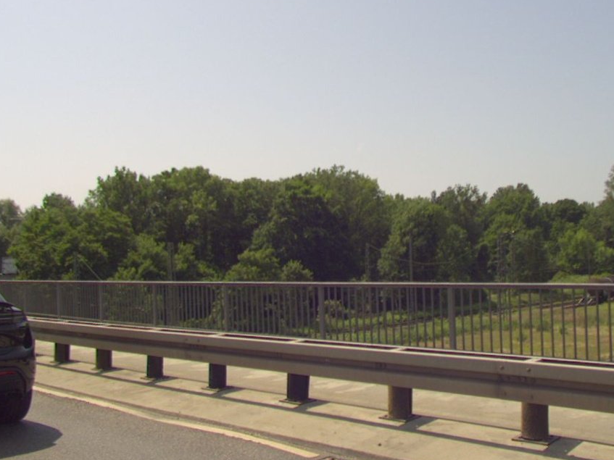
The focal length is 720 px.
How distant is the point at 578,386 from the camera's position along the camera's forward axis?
50702mm

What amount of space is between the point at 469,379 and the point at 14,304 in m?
51.5

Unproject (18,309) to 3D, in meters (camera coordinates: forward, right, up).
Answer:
(5.73, -2.27, -0.61)

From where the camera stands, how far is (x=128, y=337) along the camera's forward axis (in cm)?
893

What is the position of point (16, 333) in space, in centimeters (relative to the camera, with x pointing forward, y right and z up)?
(563, -225, -78)

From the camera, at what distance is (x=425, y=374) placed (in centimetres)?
5746

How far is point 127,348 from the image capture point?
883 cm

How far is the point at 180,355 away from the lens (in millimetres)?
8221

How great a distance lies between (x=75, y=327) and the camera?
20.0 ft

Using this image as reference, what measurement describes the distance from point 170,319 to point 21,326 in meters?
8.26

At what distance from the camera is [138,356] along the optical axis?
877 centimetres

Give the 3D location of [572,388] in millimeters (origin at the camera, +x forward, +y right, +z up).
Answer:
(49884, 18656, -10855)

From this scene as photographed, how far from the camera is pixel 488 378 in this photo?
178 ft

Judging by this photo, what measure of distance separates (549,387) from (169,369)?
4729cm

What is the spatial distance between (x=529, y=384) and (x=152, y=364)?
159 feet

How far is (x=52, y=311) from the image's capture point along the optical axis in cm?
599
